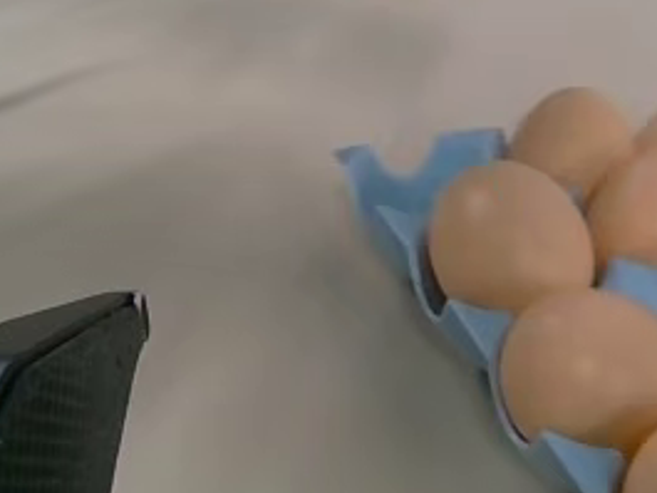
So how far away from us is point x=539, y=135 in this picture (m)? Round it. It's about 0.30 m away.
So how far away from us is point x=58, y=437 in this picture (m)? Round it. It's about 0.08 m away.
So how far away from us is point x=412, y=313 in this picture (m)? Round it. It's about 0.29 m away.
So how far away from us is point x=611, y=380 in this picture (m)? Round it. It's about 0.20 m away.
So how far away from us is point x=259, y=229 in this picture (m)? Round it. It's about 0.31 m away.
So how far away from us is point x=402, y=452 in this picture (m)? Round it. It's about 0.24 m away.
